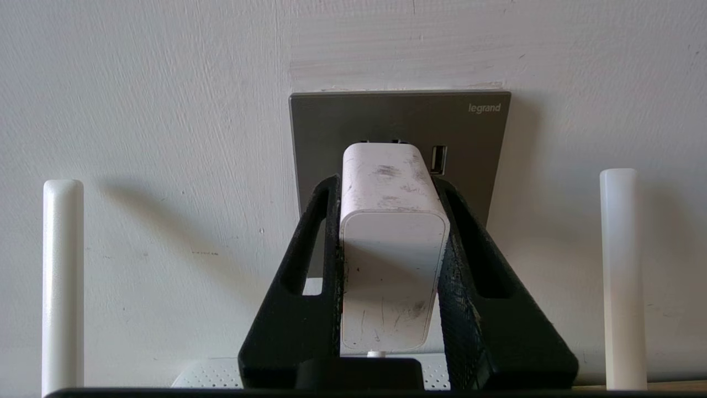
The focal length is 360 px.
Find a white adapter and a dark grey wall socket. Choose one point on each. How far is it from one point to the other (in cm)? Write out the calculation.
White adapter: at (394, 228), depth ≈ 9.6 cm
Dark grey wall socket: at (450, 122), depth ≈ 15.3 cm
Difference across the image ≈ 5.1 cm
Depth difference = 15.3 − 9.6 = 5.7 cm
Straight-line distance = √(difference across the image² + depth difference²) = √(5.1² + 5.7²) = 7.6 cm
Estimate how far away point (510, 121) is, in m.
0.163
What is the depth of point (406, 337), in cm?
11.6
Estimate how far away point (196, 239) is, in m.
0.185
